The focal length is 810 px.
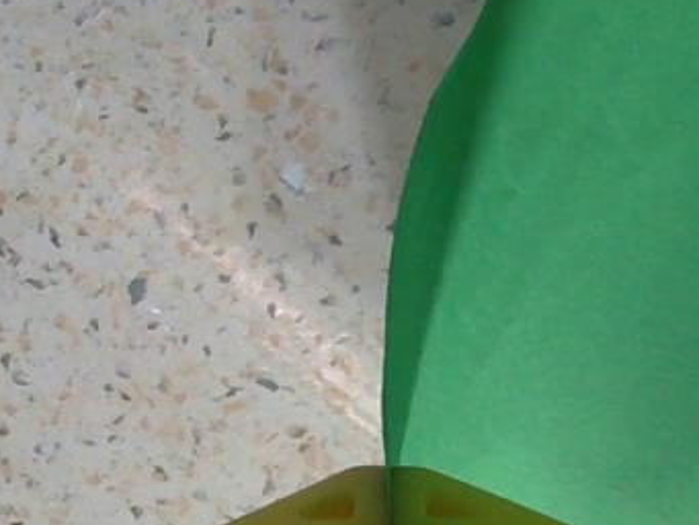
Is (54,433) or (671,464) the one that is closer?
(671,464)

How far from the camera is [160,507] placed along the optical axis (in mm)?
150

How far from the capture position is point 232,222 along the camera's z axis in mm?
136

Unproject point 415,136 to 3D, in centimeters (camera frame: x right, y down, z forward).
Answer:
(1.0, -2.0, 12.5)

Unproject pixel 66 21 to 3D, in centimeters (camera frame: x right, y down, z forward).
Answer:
(-5.0, -4.2, 14.0)

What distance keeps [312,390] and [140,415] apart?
34 millimetres

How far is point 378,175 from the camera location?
0.127 m

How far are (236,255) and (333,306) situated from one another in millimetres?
19

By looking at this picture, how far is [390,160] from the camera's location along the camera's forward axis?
0.126 m

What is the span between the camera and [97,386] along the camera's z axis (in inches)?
5.90

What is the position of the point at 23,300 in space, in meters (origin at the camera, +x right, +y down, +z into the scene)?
(-0.060, 0.007, 0.152)

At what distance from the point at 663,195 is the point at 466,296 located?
3.0 centimetres

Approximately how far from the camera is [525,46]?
106mm

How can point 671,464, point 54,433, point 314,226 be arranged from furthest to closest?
point 54,433
point 314,226
point 671,464

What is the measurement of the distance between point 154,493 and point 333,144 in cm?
7.2

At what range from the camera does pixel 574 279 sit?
0.109m

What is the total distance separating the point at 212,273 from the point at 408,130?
4.2 cm

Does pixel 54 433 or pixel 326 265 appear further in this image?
pixel 54 433

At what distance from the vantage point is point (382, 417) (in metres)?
0.134

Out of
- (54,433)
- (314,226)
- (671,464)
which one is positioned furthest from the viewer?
(54,433)

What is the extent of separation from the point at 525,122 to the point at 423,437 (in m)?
0.050

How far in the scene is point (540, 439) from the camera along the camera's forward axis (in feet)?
0.377

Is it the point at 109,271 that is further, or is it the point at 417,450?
the point at 109,271
